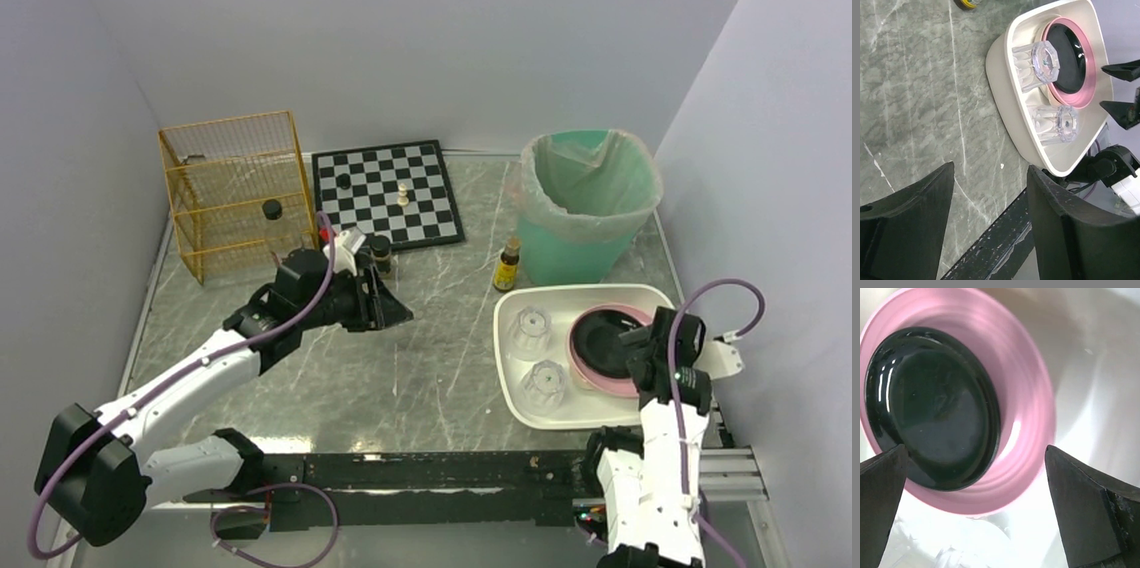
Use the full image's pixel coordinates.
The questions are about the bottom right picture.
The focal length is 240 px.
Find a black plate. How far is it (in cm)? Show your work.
Position in the image: (932, 406)
Opposite edges: (911, 327), (954, 490)
Span in pixels = √((954 - 911)² + (490 - 327)²) = 169 px
Physical span ≈ 14.4 cm
Depth = focal length × physical span / span in pixels = 240 × 14.4 / 169 = 20.4 cm
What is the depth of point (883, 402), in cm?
23.0
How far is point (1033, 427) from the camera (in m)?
0.199
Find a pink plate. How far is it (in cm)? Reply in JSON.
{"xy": [1019, 428], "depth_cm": 21.1}
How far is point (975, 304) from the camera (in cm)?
18.4
